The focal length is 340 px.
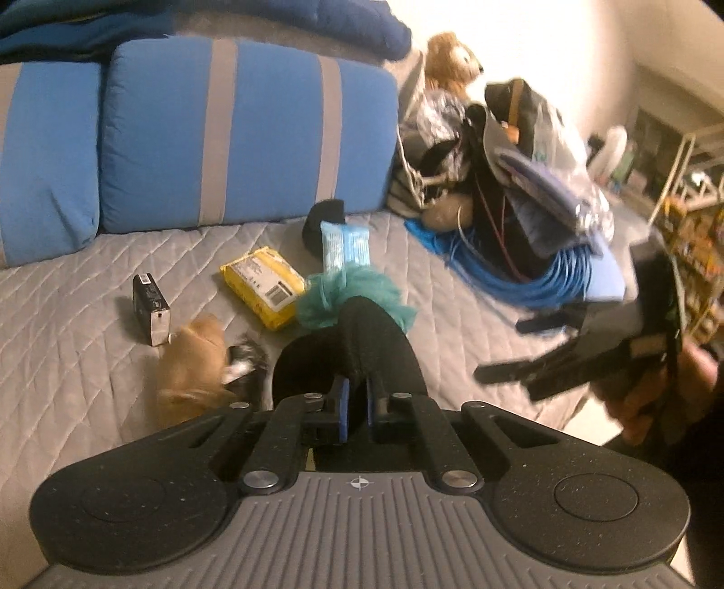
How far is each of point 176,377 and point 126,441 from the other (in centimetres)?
8.1

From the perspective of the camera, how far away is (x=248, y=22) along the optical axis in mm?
466

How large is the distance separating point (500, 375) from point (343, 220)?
0.397 metres

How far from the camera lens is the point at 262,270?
422mm

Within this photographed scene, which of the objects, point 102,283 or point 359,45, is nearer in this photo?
point 102,283

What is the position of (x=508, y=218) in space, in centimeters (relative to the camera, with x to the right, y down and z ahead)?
(31.1, -17.5, 64.1)

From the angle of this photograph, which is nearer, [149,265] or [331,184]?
[149,265]

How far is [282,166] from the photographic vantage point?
21.50 inches

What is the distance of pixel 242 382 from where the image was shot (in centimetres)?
28.0

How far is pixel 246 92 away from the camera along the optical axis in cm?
45.5

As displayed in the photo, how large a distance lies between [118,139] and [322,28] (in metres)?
0.454

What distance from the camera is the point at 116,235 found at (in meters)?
0.441

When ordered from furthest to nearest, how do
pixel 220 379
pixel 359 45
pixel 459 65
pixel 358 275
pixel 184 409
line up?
1. pixel 459 65
2. pixel 359 45
3. pixel 358 275
4. pixel 220 379
5. pixel 184 409

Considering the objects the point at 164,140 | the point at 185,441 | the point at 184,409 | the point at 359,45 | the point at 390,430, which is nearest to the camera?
the point at 185,441

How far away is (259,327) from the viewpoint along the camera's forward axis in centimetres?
39.8

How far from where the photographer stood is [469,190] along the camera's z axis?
2.291 ft

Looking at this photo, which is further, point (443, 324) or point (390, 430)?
point (443, 324)

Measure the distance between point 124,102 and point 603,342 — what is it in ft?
2.096

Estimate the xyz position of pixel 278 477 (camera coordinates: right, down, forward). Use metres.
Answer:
(-0.016, 0.035, 0.060)

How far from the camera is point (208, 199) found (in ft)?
1.629

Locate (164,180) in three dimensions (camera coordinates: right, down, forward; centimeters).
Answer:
(-30.4, -19.1, 43.9)

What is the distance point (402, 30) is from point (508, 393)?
80.7cm

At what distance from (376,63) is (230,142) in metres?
0.464
